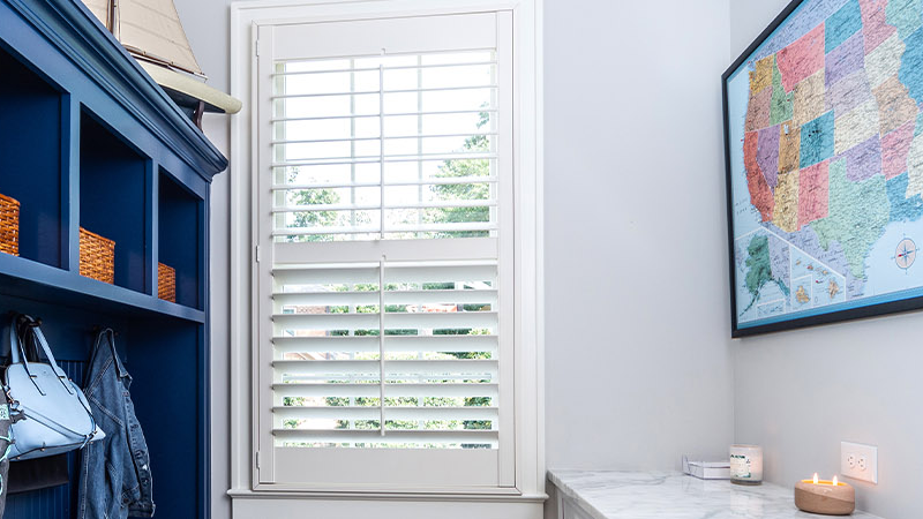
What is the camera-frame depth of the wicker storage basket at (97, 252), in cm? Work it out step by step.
Edge pixels: (79, 227), (113, 283)
Real size across the view ≈ 12.8 cm
Size in pixels = √((113 − 79)² + (283 − 227)²) = 66 px
Focal length ≈ 870 px
Depth = focal length × real size / size in pixels = 870 × 12.8 / 66 = 168.7 cm
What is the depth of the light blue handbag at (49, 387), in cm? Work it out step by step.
Edge pixels: (30, 316), (30, 459)
Real size across the view ≈ 26.2 cm
Size in pixels = 459 − 316 = 143 px
Depth = focal length × real size / size in pixels = 870 × 26.2 / 143 = 159.4 cm
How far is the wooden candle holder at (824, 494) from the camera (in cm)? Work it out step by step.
Edge pixels: (793, 491), (855, 498)
Real size across the view ≈ 12.0 cm
Size in pixels = √((855 − 793)² + (498 − 491)²) = 62 px
Depth = focal length × real size / size in pixels = 870 × 12.0 / 62 = 168.4 cm
